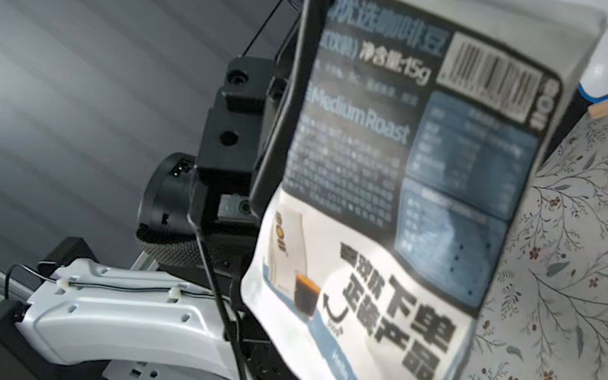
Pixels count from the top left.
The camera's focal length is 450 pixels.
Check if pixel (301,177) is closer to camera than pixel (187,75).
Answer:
yes
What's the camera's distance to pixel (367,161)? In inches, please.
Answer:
4.2
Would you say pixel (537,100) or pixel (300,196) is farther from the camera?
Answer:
pixel (300,196)
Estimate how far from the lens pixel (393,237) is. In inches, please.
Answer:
4.0
